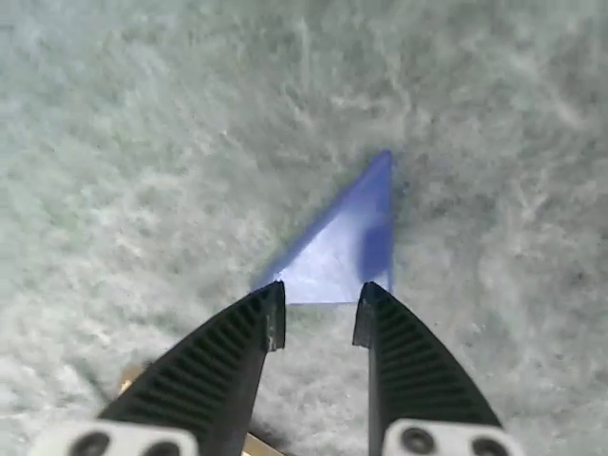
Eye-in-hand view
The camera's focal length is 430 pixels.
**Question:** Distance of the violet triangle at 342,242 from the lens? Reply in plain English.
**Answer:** Measured from the camera, the violet triangle at 342,242 is 13.4 cm away.

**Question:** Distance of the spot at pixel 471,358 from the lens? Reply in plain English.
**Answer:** Measured from the camera, the spot at pixel 471,358 is 14.6 cm away.

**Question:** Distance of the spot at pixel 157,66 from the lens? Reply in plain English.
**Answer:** Measured from the camera, the spot at pixel 157,66 is 12.7 cm away.

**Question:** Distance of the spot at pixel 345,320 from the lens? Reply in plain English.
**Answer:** Measured from the camera, the spot at pixel 345,320 is 14.8 cm away.

